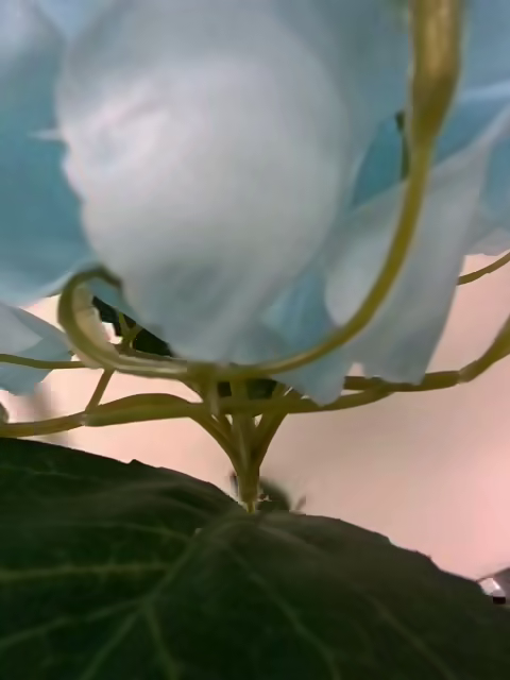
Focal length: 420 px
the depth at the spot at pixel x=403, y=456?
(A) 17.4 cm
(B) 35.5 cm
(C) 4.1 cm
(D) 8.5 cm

B

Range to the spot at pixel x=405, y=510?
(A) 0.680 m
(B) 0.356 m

B

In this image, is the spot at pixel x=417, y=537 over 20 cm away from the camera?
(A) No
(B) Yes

B

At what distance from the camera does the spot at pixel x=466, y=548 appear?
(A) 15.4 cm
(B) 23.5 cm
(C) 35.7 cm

C

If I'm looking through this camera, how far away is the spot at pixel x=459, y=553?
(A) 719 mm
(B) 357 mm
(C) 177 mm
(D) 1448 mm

B

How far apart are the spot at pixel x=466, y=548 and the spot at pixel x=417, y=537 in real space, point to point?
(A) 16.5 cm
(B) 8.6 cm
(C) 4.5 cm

C

